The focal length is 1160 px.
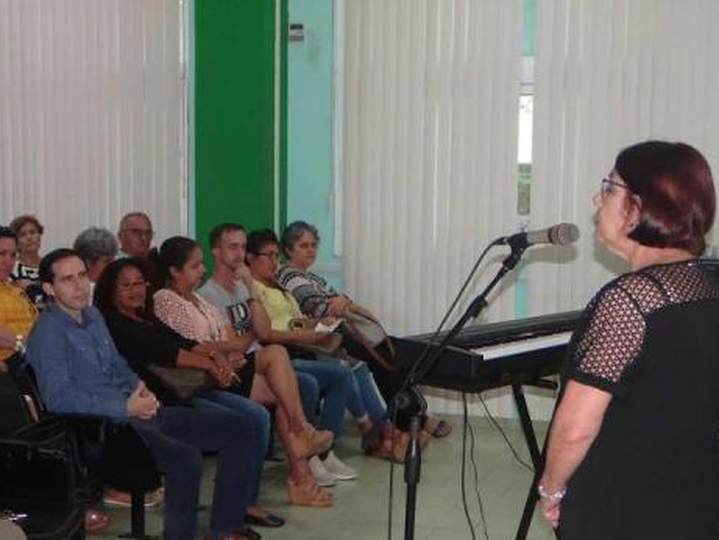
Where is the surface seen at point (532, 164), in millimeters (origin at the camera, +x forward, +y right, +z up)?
(6877, 1001, 610)

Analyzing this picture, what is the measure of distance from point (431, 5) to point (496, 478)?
2.91 meters

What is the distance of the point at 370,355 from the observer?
6.04 m

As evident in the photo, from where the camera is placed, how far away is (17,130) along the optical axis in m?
7.72

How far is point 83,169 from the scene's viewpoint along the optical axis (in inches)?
300

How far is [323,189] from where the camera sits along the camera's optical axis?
24.0ft

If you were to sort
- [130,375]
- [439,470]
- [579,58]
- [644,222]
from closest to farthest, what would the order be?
[644,222] → [130,375] → [439,470] → [579,58]

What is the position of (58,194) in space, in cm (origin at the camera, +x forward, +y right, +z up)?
(768, -202, 51)

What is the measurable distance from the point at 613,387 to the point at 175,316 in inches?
125

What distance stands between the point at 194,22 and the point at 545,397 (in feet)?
10.0

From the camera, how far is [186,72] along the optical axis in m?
7.42

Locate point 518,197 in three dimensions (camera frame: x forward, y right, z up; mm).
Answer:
(6950, 932, 425)

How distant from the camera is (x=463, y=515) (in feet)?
16.2

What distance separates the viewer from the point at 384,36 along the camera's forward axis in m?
7.04

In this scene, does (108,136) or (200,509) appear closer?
(200,509)

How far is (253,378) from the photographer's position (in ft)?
17.1

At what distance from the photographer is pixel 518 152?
6.94 m

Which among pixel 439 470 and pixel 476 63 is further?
pixel 476 63

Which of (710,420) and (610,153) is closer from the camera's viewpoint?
(710,420)

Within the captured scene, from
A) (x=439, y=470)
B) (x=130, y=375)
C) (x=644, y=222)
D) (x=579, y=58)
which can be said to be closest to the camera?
(x=644, y=222)

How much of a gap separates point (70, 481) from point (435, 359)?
4.85ft

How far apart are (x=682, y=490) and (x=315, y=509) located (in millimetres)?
3086

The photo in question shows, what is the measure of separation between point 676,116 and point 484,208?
1.17 meters
